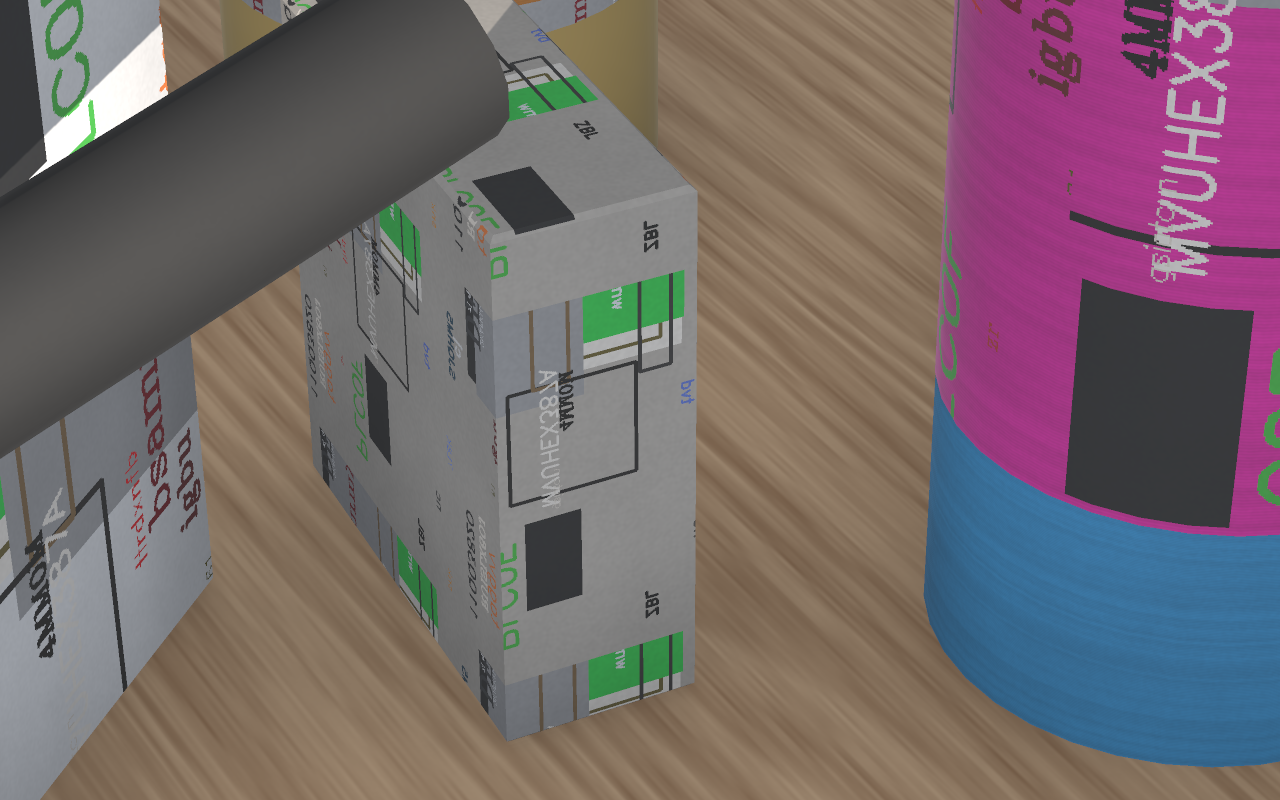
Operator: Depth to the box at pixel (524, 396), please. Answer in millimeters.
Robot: 453 millimeters.
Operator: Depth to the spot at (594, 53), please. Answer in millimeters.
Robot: 581 millimeters.
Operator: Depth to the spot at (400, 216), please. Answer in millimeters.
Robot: 468 millimeters.
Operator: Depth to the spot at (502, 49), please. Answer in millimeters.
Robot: 478 millimeters.
